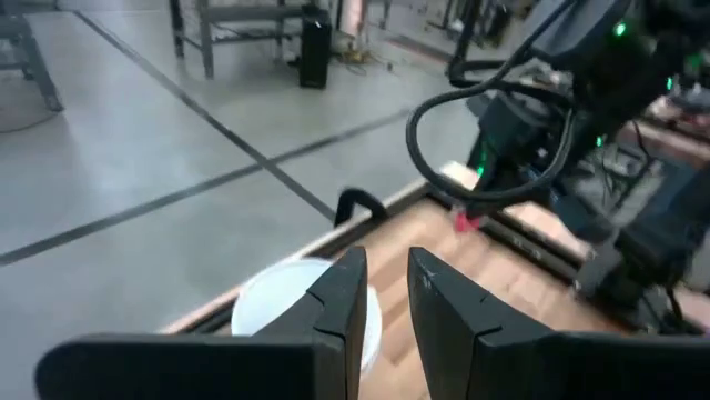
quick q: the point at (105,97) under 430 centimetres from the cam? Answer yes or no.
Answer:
yes
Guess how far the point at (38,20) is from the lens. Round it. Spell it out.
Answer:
three hundred seventy-three centimetres
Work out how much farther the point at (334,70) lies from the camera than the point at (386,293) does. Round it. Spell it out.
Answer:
three hundred thirty-five centimetres
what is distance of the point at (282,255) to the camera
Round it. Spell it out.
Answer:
one hundred seventy-two centimetres
